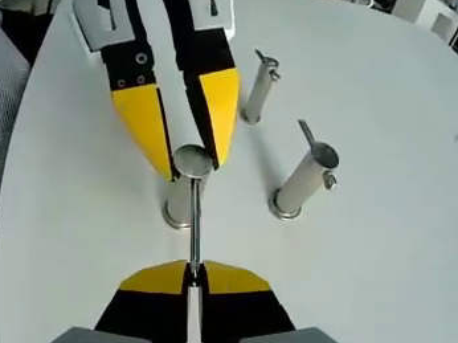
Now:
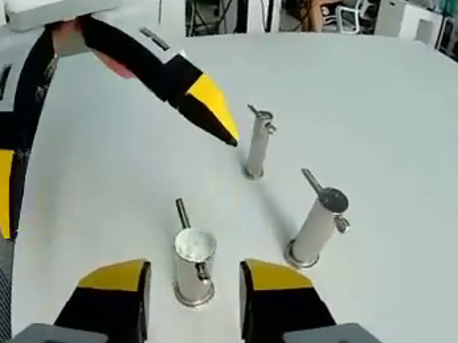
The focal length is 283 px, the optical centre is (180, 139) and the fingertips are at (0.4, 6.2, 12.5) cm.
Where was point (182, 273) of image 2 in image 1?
[173, 194]
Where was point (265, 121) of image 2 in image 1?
[270, 67]
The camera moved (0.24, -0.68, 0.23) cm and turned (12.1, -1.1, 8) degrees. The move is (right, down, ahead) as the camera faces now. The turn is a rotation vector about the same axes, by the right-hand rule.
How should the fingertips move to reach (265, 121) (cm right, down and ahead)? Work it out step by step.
Match in image 1: (270, 67)
Lens distortion: small
With the camera's turn undone = (270, 67) rotated by (-12.1, 1.1, -8) degrees = (266, 116)
Shift in y = 116 − 121 = -5 px, too small to triangulate
Estimated depth ≈ 20.2 cm
Right of the camera ≈ 6.2 cm
Down from the camera ≈ -1.4 cm
Offset = (right, down, depth) − fingertips = (6.2, -1.4, 20.2) − (0.4, 6.2, 12.5) = (5.8, -7.6, 7.7) cm
Between the fingers? no
